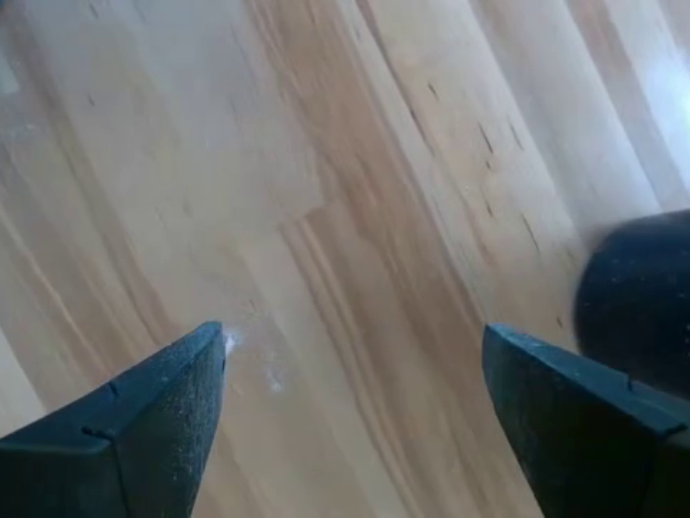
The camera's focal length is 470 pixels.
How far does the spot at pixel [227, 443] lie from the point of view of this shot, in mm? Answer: 176
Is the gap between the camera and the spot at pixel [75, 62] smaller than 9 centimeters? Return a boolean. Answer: false
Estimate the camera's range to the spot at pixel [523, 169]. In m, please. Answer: 0.209
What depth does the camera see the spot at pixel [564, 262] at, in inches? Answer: 8.3
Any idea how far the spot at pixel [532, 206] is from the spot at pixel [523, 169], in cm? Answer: 1.7
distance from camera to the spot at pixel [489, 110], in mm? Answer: 206
